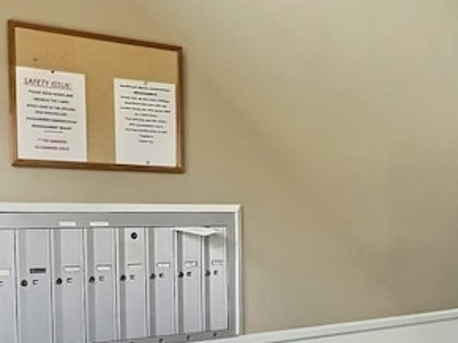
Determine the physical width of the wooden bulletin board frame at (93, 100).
around 0.56 m
